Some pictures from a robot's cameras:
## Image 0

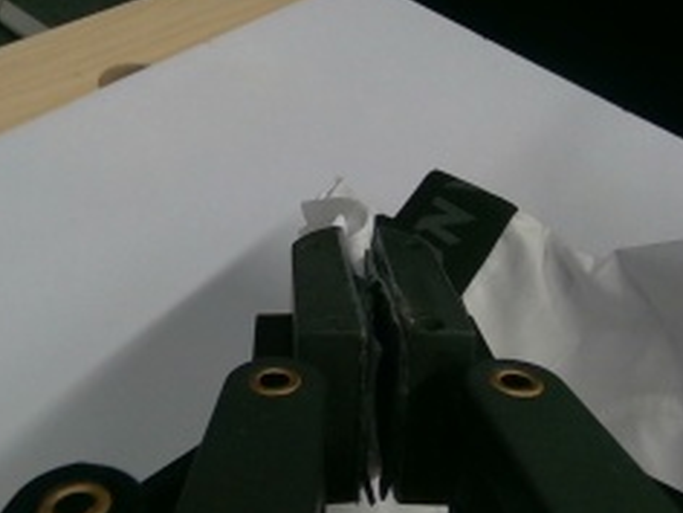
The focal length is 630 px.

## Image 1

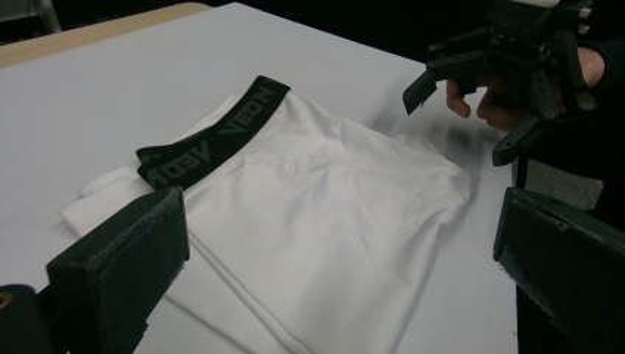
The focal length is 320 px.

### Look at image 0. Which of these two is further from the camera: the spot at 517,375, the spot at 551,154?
spot at 551,154

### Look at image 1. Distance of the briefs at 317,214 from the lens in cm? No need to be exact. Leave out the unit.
25

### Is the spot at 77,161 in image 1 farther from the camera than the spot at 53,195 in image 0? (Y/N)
N.

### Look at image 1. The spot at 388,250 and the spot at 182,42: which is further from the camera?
spot at 182,42

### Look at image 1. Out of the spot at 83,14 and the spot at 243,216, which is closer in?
spot at 243,216

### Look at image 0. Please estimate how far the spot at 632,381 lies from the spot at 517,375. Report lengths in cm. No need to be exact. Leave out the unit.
19

